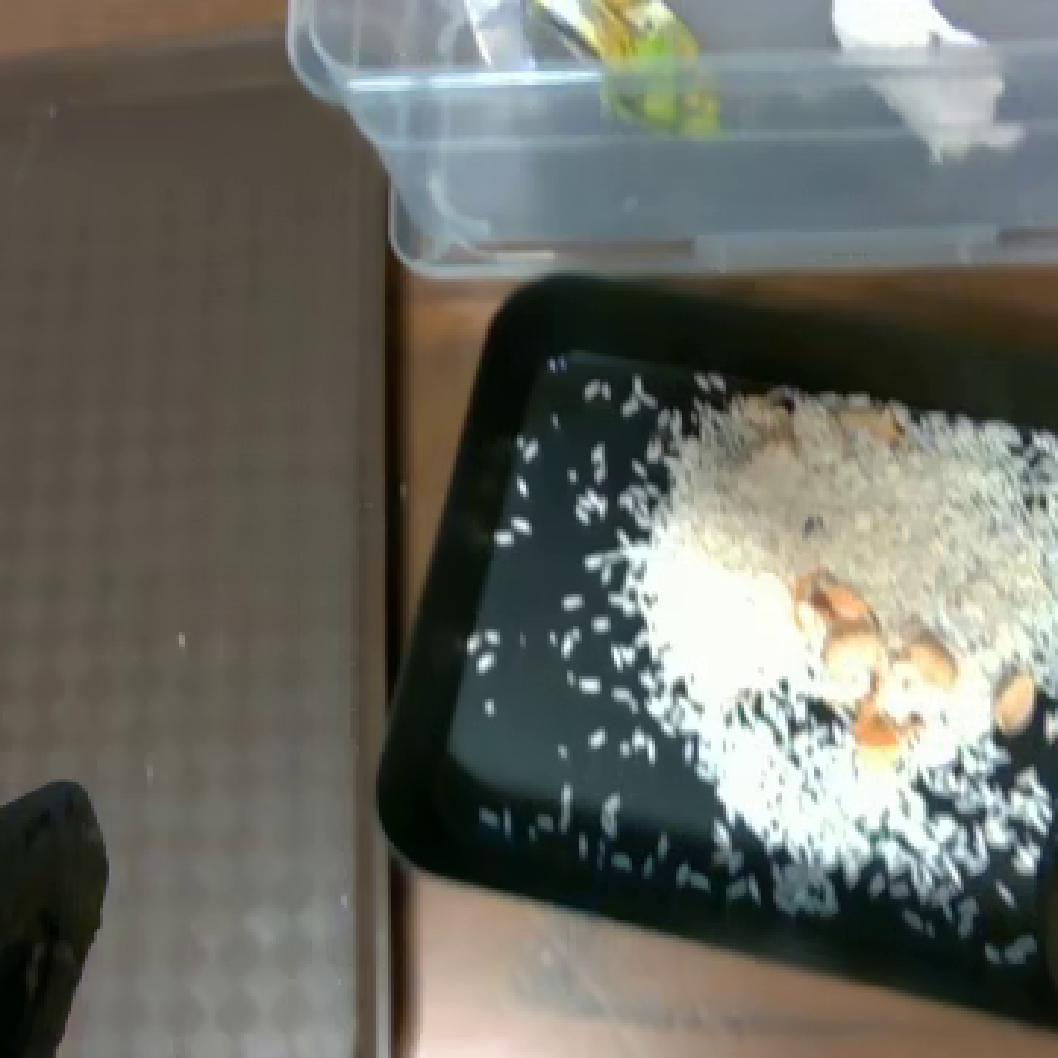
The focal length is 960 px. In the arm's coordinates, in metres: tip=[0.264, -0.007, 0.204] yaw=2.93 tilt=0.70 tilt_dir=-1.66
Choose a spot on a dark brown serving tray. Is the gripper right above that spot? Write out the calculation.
Dark brown serving tray: pixel (10, 318)
Going straight down, the gripper lands at: (629, 817)
Gap right in the image ≈ -0.233 m
Gap up in the image ≈ 0.178 m
Image right, in the arm's axes = (cos(yaw), sin(yaw)) = (cos(2.93), sin(2.93)) = (-0.978, 0.210)
Image up, in the arm's axes = (-sin(yaw), cos(yaw)) = (-0.210, -0.978)
Move = gap right × image right + gap up × image up = -0.233 × (-0.978, 0.210) + 0.178 × (-0.210, -0.978) = (0.190, -0.223) m
Goal = tip + move = (0.264, -0.007) + (0.190, -0.223) = (0.454, -0.230) m
Length of the move = √(0.190² + (-0.223)²) = 0.293 m
Lined up (within 0.02 m)? 0.293 ≥ 0.02, so no
